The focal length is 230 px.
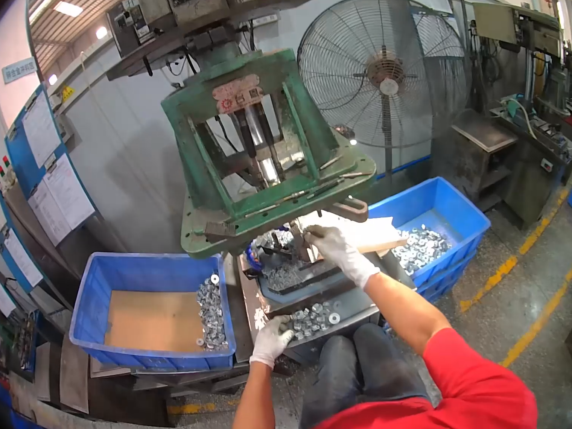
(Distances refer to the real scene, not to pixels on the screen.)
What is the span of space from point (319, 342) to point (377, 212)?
1.936 ft

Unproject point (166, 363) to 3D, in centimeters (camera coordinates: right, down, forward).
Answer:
(-36.9, 44.9, 52.3)

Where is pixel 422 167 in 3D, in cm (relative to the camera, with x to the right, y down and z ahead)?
(98.3, -34.1, 143.4)

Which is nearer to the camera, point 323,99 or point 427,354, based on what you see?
point 427,354

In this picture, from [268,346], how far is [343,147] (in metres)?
0.463

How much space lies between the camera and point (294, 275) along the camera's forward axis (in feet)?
1.898

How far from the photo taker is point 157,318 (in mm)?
687

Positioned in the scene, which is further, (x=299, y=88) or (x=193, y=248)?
(x=193, y=248)

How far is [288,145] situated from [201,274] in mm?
548

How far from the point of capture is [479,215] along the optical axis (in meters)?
0.691

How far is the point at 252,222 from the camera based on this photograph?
1.227ft

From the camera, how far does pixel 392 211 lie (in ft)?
3.161

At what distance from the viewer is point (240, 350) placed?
517mm

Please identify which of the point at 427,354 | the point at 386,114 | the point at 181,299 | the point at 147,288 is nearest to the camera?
the point at 427,354

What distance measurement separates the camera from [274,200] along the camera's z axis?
0.383m

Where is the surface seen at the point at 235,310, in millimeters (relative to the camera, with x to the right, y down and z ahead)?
(-149, 278, 621)

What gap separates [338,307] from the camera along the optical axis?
57.0 cm

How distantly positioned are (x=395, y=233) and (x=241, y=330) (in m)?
0.520

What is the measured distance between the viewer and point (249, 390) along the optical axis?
378 mm

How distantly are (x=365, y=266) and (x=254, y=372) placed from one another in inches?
13.00

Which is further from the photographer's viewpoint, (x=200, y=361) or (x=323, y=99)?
(x=323, y=99)

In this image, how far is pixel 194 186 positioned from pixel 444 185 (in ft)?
3.260

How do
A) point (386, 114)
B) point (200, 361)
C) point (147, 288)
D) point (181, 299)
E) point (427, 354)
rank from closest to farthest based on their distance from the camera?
point (427, 354)
point (200, 361)
point (147, 288)
point (181, 299)
point (386, 114)
